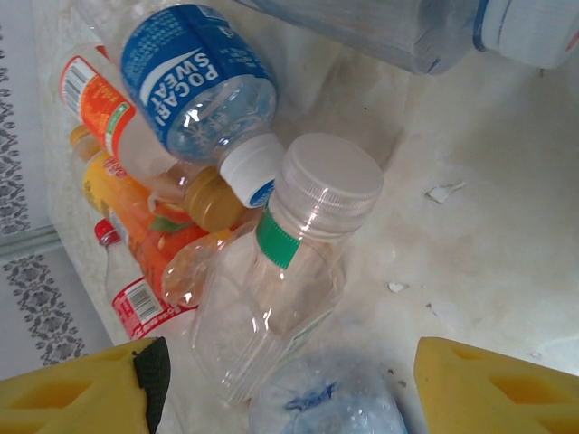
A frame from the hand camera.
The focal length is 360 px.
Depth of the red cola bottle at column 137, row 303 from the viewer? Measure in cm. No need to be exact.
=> 30
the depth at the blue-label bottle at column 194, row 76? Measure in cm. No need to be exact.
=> 15
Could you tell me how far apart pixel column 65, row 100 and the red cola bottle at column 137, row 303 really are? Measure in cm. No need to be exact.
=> 16
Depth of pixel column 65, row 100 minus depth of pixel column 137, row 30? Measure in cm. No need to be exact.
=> 8
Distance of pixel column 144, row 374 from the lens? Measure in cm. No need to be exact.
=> 8
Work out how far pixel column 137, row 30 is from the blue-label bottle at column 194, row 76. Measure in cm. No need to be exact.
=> 4
